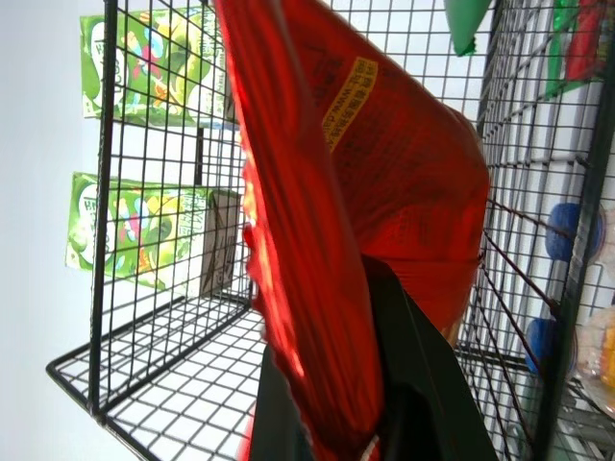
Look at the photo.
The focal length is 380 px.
The distance from the camera to the red chip bag at [383, 182] is 10 centimetres.
A string stretched from the spot at pixel [468, 397] to the spot at pixel [408, 122] would measure 7 centimetres.
Depth-wise, of the spot at pixel [468, 397] and the spot at pixel [389, 126], the nearer is the spot at pixel [468, 397].
The spot at pixel [436, 361] appears at a camera distance of 7 centimetres.
The depth at the spot at pixel [440, 159] is 10 centimetres.
